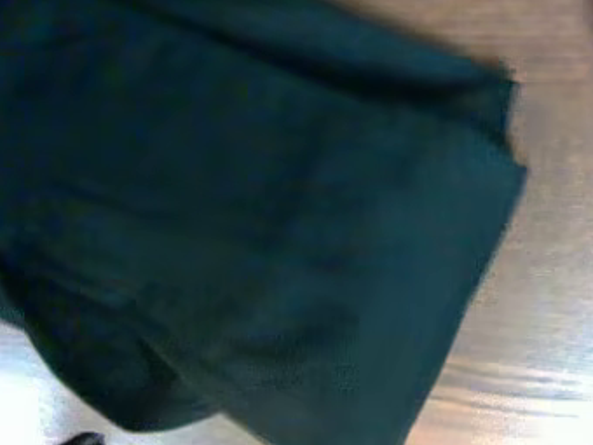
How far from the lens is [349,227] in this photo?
30.1 centimetres

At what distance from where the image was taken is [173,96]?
326 millimetres

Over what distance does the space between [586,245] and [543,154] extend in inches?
2.04

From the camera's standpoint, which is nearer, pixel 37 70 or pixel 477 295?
pixel 477 295

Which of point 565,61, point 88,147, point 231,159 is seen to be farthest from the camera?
point 88,147

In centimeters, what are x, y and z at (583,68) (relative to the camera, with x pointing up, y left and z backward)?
(7.5, -14.0, -26.6)

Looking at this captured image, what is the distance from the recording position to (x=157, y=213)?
33.8 cm

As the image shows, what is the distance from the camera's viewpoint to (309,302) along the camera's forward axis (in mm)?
313

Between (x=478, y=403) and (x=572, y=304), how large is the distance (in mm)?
76

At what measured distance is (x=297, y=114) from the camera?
1.007ft

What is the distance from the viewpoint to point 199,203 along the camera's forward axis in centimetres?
33.0

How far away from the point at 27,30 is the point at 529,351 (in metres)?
0.336

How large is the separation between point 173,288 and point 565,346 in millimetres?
224

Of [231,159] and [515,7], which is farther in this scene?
[231,159]

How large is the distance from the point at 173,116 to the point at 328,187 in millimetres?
98

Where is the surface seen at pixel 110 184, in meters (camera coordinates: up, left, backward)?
(0.022, 0.107, -0.345)

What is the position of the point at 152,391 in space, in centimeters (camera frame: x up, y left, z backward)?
(-10.5, 8.8, -35.3)

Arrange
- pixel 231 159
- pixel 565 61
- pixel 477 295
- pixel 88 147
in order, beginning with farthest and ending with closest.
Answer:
pixel 88 147, pixel 231 159, pixel 477 295, pixel 565 61

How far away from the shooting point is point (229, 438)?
35.5 centimetres

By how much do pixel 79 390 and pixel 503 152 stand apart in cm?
29.0

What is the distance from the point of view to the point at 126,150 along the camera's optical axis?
33.9 cm

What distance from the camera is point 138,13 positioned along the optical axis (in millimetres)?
326
